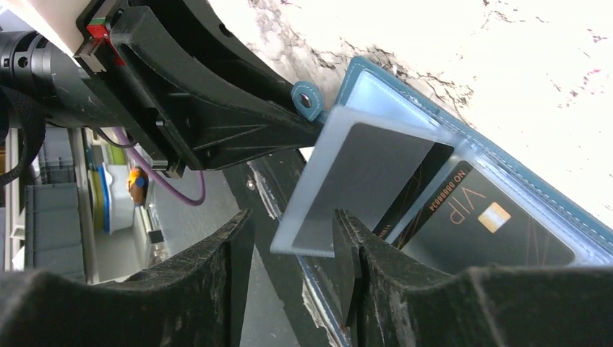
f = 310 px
<question>From the middle of the image, which direction, left or right, should a sideways sweep go so that it reaches the border having never met the black card at (x=471, y=229)?</question>
<answer>left</answer>
<question>If x were measured leftward from the right edge, which of the black card at (x=471, y=229) and the image centre would have the higher x, the centre or the object?</question>
<answer>the centre</answer>
<question>Which side edge of the image, left or right, would the dark card at (x=441, y=151) reach first if pushed sideways along the shortest route out?</question>
<answer>right</answer>
<question>If a marble started at the dark card at (x=441, y=151) and rolled straight toward the left edge of the photo, would it cross the photo's centre line?</question>
<answer>yes</answer>
